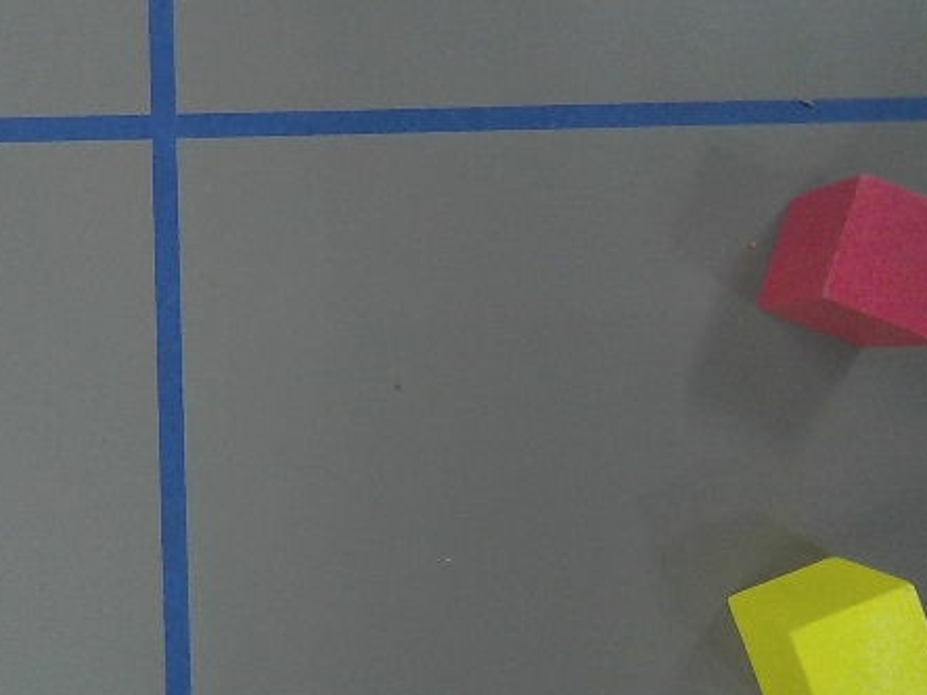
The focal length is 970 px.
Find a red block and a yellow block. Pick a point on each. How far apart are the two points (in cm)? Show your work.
Red block: at (871, 260), depth ≈ 35.2 cm
Yellow block: at (844, 652), depth ≈ 34.3 cm
Gap across the image ≈ 14.0 cm
Depth gap = 35.2 - 34.3 = 0.9 cm
Distance = sqrt(gap across the image^2 + depth gap^2) = sqrt(14.0^2 + 0.9^2) = 14.0 cm
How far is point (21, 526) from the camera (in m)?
0.385
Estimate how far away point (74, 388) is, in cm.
38.8
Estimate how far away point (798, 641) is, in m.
0.344
